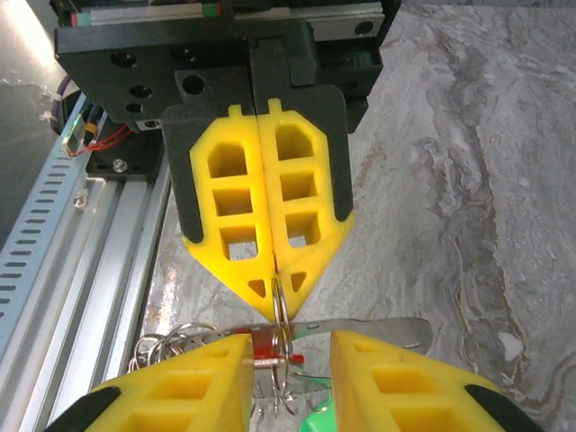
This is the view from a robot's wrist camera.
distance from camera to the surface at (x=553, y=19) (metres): 0.54
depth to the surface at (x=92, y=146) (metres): 0.35
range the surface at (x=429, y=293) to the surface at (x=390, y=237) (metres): 0.06
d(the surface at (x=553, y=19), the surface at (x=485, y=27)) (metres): 0.12
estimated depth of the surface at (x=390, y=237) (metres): 0.33
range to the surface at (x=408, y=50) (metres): 0.49
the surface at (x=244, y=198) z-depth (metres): 0.10
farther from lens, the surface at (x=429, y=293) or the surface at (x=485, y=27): surface at (x=485, y=27)
